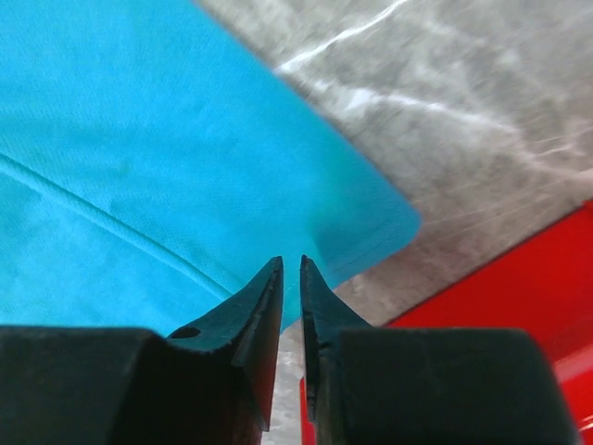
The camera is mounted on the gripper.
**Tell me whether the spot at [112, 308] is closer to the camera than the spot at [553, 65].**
No.

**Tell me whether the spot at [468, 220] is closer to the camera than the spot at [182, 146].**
No.

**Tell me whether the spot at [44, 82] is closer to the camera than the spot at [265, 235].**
Yes.

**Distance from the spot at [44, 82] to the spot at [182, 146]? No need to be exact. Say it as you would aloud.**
Six centimetres.

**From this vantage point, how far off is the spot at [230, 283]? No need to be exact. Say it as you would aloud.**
Twenty centimetres.

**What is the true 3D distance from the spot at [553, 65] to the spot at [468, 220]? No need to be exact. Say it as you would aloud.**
Eight centimetres.

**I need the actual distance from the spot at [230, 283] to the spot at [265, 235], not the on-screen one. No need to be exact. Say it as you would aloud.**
Four centimetres.

